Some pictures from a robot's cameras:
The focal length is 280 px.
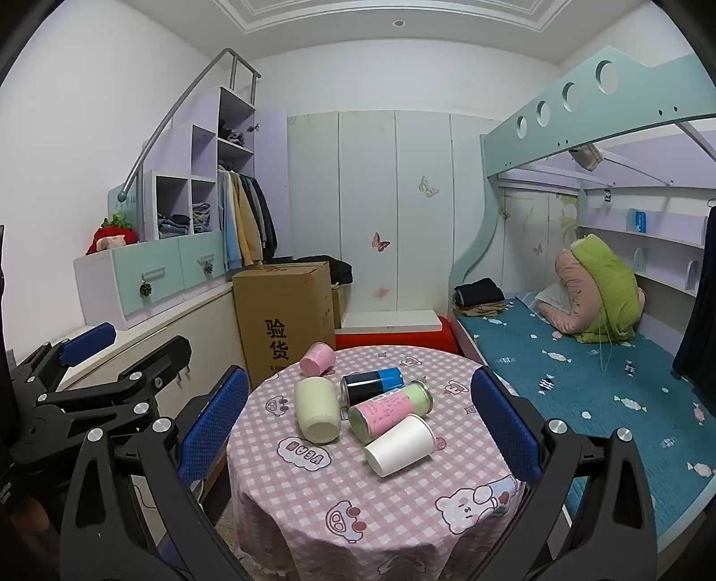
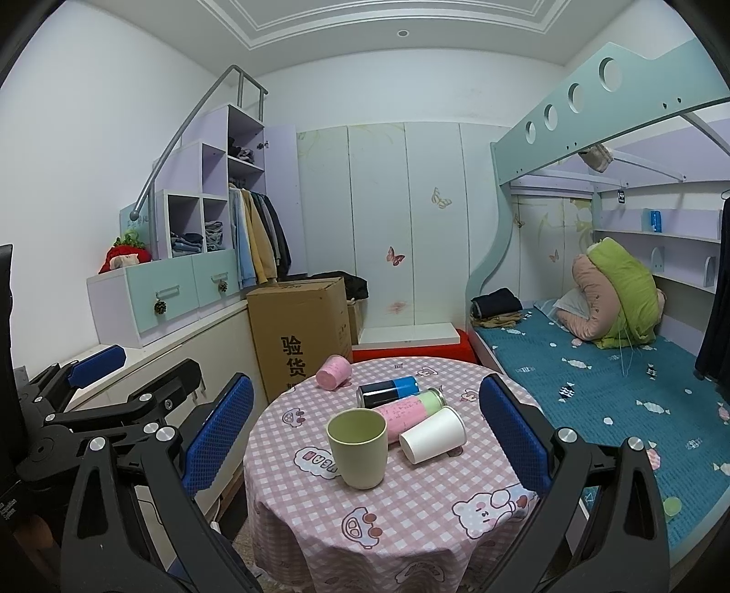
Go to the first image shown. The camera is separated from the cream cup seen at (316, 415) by thirty-eight centimetres.
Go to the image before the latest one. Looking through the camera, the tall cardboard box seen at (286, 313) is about one hundred twenty-six centimetres away.
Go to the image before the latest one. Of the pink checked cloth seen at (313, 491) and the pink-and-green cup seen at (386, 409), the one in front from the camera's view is the pink checked cloth.
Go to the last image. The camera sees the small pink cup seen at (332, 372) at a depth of sixty-one centimetres.
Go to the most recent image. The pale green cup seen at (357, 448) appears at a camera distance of thirty centimetres.
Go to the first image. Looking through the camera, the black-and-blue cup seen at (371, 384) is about forty-eight centimetres away.
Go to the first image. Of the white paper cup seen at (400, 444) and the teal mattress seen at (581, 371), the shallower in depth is the white paper cup.
